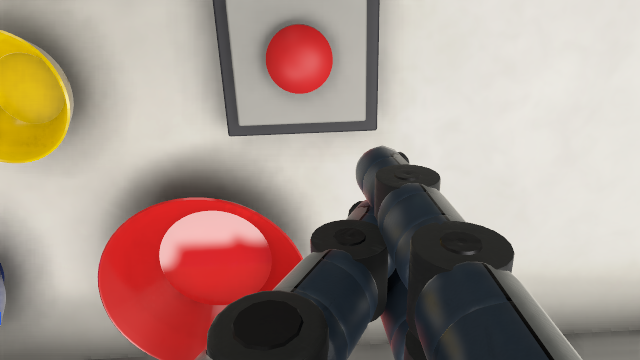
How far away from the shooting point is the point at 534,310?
0.061 metres

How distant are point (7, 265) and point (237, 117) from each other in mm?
282

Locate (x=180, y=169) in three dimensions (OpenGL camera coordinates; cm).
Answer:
(-12.5, 0.9, -39.0)

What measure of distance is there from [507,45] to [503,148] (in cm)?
9.0

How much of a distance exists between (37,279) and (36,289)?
0.041 feet

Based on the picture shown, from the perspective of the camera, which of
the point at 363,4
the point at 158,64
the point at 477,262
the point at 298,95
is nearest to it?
the point at 477,262

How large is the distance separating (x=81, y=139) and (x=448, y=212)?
0.370 m

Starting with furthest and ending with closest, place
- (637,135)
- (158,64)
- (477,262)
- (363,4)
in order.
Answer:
(637,135)
(158,64)
(363,4)
(477,262)

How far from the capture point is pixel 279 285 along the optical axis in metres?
0.088

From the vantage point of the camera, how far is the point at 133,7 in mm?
337

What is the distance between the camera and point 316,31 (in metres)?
0.303

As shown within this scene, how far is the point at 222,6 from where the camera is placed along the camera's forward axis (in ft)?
1.021

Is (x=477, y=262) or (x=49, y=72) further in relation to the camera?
(x=49, y=72)

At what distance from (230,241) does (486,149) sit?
251 millimetres

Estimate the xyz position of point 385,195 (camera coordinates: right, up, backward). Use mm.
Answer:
(16, -4, -105)

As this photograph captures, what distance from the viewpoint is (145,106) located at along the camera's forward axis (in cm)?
36.7

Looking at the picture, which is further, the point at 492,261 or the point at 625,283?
the point at 625,283

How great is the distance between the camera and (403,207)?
0.094 metres

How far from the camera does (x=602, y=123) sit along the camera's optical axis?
1.275ft

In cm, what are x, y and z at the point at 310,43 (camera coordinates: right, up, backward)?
(-0.7, 9.4, -30.1)

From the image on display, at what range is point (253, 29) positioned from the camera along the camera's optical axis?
31.2cm

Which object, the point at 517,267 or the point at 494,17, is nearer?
the point at 494,17

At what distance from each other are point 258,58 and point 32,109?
7.76 inches
